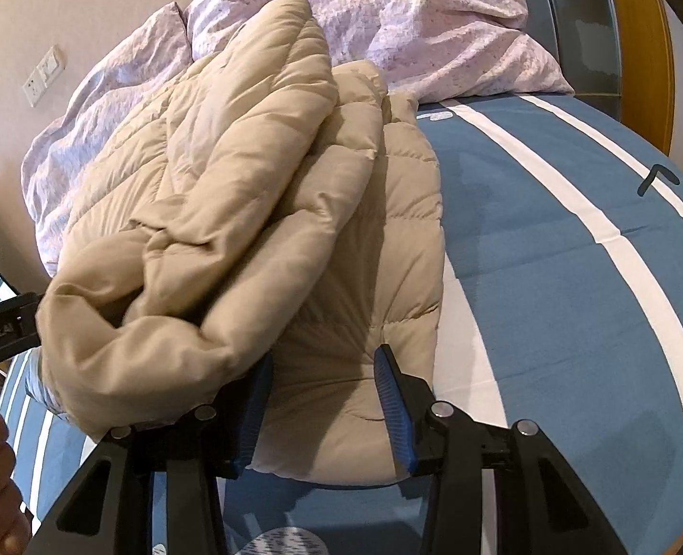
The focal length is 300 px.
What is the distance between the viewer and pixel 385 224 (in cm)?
12.0

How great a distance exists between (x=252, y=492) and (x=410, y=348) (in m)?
0.098

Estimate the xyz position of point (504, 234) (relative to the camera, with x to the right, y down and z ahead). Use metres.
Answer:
(0.102, -0.027, 0.162)

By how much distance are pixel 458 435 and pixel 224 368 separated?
0.063 meters

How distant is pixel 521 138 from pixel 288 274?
290 millimetres

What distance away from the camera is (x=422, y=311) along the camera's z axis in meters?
0.113

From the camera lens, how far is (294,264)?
81 millimetres

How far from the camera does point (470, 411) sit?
0.348 ft

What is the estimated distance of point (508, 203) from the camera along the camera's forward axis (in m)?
0.179

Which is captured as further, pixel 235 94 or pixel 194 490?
pixel 235 94

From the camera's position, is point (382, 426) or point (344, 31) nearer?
point (382, 426)

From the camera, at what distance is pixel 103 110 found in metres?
0.338

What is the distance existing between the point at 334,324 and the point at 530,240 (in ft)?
0.435

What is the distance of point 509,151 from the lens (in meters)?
0.223

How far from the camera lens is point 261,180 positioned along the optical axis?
8.3 cm

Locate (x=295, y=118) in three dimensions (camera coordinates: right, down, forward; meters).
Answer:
(-0.016, -0.056, 0.092)

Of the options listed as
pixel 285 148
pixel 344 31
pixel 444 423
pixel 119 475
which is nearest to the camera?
pixel 119 475

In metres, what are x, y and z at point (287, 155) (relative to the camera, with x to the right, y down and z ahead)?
(-0.017, -0.040, 0.090)

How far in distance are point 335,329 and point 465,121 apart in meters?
0.306

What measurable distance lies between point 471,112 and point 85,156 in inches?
26.47

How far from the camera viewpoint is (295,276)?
81mm

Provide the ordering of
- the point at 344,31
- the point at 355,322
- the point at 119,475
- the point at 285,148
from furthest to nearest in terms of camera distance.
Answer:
1. the point at 344,31
2. the point at 355,322
3. the point at 285,148
4. the point at 119,475

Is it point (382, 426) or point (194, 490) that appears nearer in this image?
point (194, 490)
